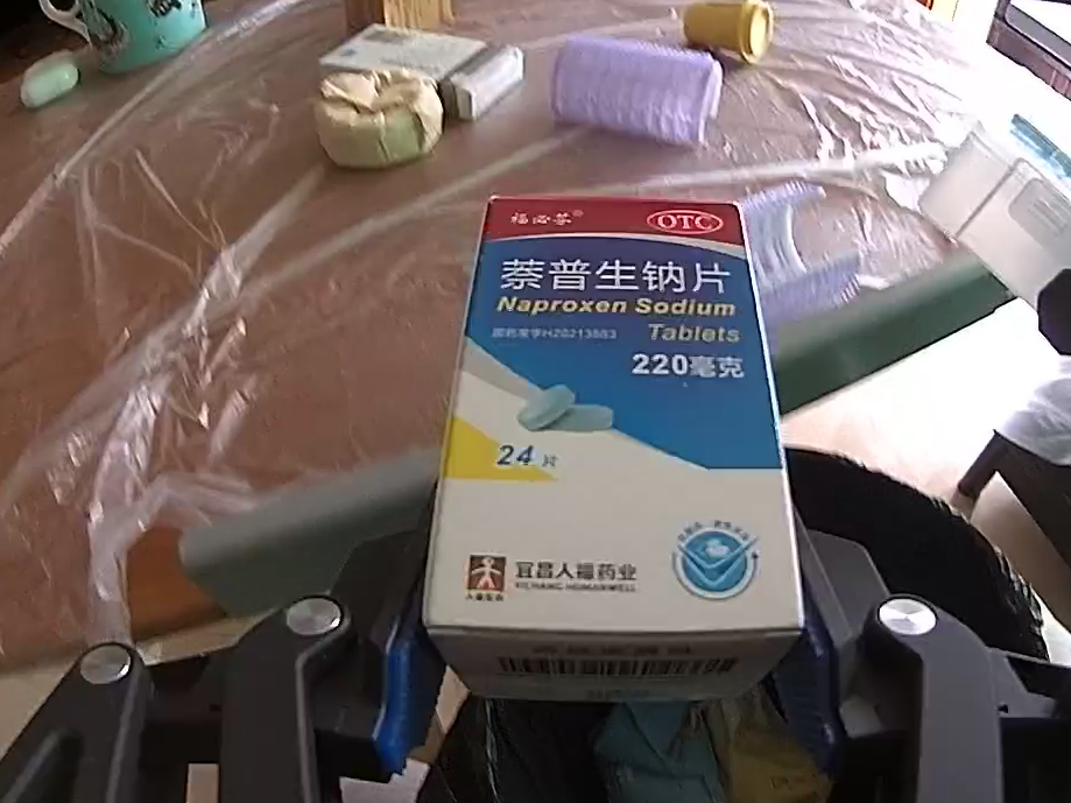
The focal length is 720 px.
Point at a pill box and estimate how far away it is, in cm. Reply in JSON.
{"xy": [614, 518], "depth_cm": 8.5}
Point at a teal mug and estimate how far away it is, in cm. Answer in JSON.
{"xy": [135, 7], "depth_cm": 34.5}
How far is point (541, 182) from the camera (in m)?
0.286
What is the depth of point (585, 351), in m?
0.101
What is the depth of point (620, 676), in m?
0.086
